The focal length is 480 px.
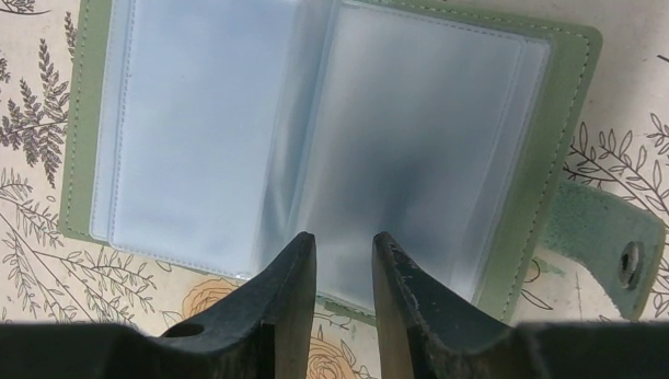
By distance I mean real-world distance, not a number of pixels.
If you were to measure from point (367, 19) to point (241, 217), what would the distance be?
0.076 m

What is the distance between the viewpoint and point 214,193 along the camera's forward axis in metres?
0.163

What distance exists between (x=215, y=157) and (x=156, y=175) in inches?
1.00

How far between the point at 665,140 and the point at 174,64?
15.0 centimetres

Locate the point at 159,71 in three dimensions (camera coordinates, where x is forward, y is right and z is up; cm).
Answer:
(16.2, -5.9, 4.0)

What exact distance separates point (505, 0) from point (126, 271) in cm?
17.3

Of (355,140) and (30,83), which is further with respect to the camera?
(30,83)

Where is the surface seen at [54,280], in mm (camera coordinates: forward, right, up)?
(213, -125, -41)

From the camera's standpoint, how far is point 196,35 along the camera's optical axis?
15.5cm

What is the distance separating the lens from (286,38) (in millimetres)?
147

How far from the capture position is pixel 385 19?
0.458 ft

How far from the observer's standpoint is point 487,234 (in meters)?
0.139

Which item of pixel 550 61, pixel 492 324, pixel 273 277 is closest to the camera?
pixel 492 324

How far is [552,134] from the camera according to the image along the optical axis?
0.429 feet

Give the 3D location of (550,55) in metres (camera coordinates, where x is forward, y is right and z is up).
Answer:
(0.127, 0.059, 0.037)

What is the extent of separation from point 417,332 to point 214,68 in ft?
0.381

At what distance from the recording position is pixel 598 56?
0.413 ft

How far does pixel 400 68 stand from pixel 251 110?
0.163ft

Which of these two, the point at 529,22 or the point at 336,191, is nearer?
the point at 529,22

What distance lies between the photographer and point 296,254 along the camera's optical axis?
12.0 cm

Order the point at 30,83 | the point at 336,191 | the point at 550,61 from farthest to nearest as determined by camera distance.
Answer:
the point at 30,83, the point at 336,191, the point at 550,61

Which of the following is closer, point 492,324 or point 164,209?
point 492,324

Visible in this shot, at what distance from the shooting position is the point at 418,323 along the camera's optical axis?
0.076m
